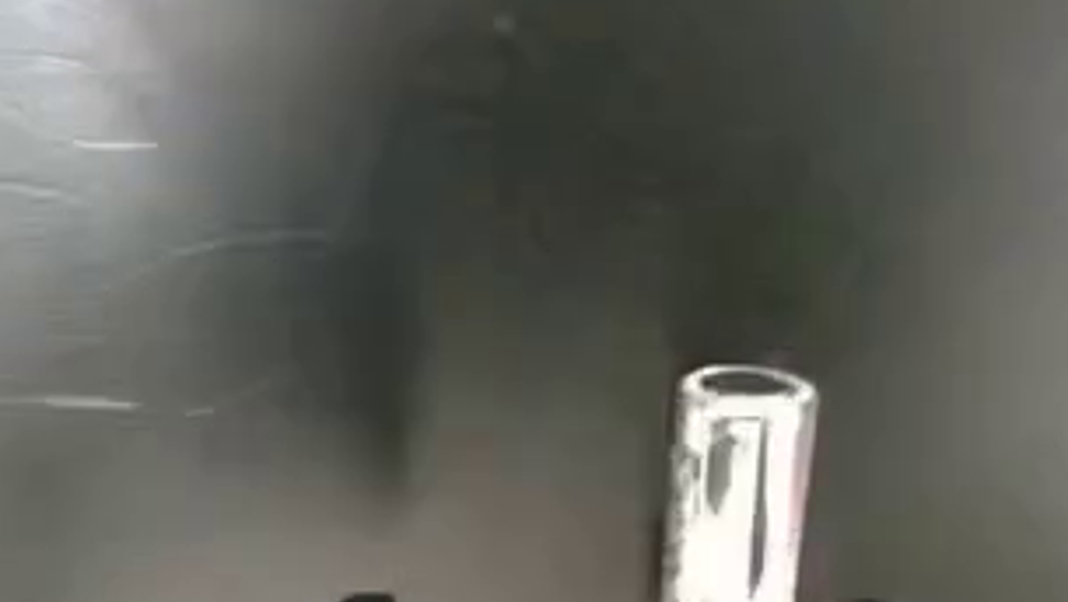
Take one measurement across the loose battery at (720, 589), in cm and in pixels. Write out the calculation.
Physical size ≈ 1.7 cm
Edges: (658, 582), (797, 598)
Apparent size = √((797 − 658)² + (598 − 582)²) = 140 px
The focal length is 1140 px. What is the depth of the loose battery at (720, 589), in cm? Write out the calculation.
Depth = focal length × physical size ÷ apparent size = 1140 × 1.7 ÷ 140 = 13.8 cm
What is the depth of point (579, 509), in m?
0.142
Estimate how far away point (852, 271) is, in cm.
13.3
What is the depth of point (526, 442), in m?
0.137
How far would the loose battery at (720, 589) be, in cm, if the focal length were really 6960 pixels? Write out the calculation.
Depth = focal length × physical size ÷ apparent size = 6960 × 1.7 ÷ 140 = 84.5 cm
